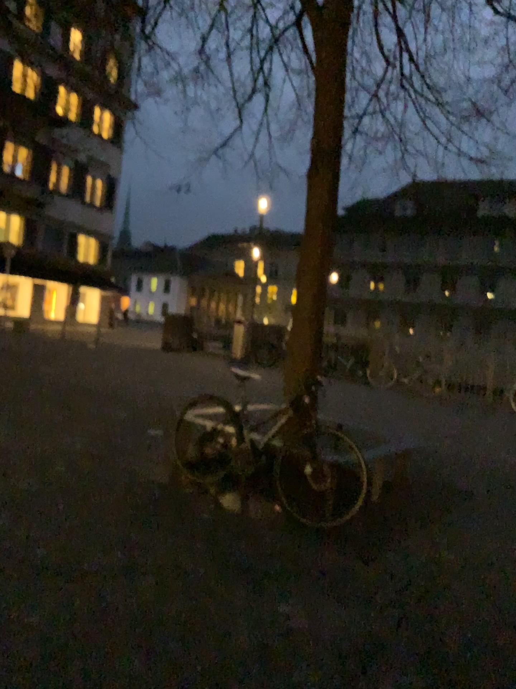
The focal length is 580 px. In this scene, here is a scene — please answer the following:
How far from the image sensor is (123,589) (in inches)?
105

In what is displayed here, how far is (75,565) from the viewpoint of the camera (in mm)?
2846

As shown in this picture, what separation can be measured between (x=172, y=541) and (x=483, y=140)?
11.7ft

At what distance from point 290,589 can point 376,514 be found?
1.61 meters

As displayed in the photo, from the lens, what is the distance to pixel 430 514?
177 inches

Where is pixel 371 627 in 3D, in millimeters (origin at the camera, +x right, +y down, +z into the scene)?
(518, 1317, 2631)

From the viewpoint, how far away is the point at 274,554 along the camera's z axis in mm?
3320

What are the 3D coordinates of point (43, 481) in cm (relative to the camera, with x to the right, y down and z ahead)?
(-146, 98, 394)

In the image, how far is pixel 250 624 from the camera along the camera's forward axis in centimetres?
250

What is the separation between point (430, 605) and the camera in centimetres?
293

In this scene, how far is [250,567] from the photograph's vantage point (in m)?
3.08

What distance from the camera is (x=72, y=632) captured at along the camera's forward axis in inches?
89.2

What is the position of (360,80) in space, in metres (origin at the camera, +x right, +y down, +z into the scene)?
(0.68, -1.70, 3.84)

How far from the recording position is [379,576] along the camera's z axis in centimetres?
321

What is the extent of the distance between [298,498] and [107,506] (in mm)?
1477
